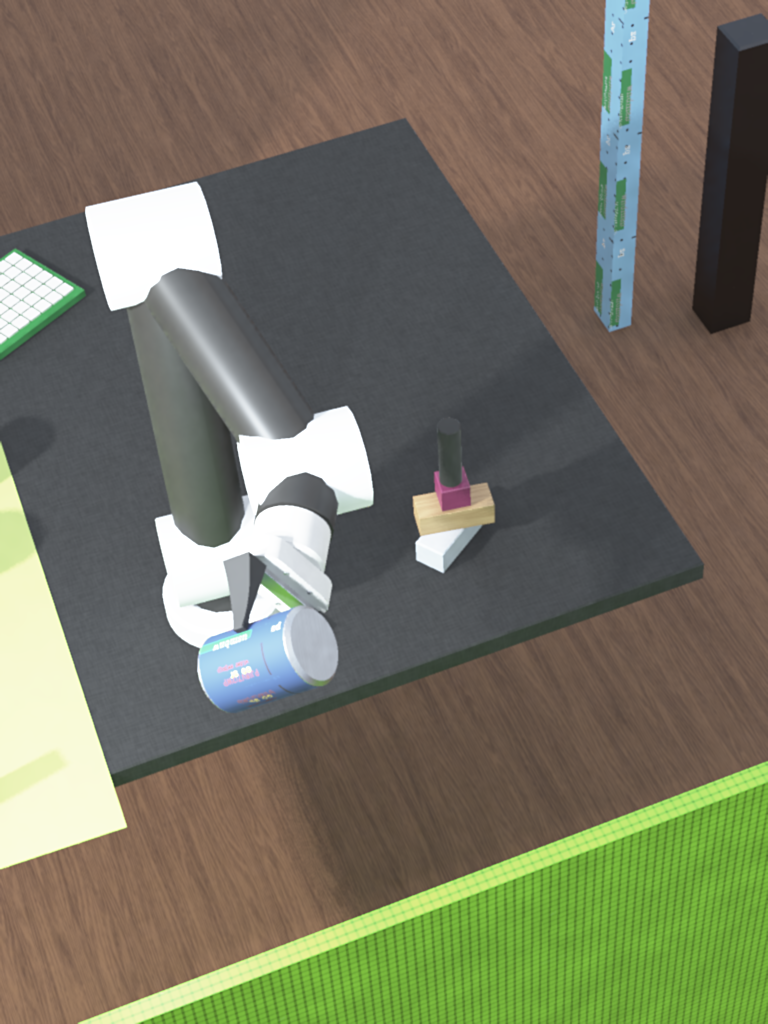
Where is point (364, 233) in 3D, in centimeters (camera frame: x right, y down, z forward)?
(-2.5, -36.3, 261.9)

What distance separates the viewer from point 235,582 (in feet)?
5.96

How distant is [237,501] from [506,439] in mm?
408

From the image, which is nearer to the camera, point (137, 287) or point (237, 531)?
point (137, 287)

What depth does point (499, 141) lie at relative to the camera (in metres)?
4.08

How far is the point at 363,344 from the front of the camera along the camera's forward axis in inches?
97.77

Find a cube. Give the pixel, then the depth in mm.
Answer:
(453,494), 2195 mm

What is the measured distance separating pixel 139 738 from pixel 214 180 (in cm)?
90.5

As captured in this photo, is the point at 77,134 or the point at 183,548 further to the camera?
the point at 77,134

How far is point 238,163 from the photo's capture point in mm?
4081

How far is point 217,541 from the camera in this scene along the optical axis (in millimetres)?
2100

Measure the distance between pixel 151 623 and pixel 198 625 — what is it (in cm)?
7.5

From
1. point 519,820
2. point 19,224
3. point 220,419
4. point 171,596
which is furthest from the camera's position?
point 19,224

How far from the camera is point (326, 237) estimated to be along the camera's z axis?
2.62 m

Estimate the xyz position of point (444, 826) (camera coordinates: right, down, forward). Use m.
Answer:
(0.091, 0.473, 3.028)

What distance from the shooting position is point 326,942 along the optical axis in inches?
71.21

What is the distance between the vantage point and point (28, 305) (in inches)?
99.75

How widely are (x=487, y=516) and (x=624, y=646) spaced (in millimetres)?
1060

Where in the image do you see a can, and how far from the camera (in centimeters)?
[268,660], 176.7 centimeters
